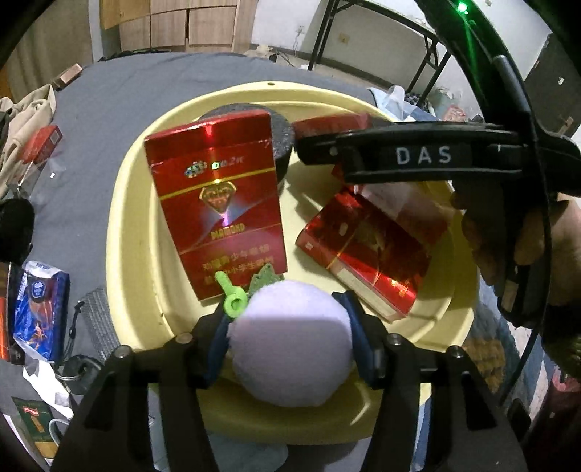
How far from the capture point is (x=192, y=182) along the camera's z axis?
93 mm

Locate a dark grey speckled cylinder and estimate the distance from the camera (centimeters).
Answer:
(280, 134), 13.2 centimeters

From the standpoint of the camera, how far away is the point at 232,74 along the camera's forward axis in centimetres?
22.7

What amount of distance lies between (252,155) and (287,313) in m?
0.07

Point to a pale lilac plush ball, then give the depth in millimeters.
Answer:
[292, 341], 89 millimeters

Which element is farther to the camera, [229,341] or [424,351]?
[229,341]

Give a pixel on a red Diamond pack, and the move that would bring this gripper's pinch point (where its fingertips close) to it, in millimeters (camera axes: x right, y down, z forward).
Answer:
(218, 203), offset (-33, -52, -28)

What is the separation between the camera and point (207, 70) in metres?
0.22

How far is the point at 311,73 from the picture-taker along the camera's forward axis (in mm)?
266

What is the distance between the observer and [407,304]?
0.14 metres

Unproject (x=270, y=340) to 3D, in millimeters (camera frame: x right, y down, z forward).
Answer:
(-7, 43, 89)

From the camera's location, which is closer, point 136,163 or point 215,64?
point 136,163

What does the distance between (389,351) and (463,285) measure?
0.12 meters

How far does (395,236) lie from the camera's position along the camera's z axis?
0.15m

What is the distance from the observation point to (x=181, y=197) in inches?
3.69

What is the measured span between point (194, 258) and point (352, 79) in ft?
6.17

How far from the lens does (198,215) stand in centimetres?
10.1

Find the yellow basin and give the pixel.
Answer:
(138, 174)

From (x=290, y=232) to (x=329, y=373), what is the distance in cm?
10.7

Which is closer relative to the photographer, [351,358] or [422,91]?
[351,358]

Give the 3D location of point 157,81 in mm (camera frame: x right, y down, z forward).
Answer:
(-167, -203, 197)
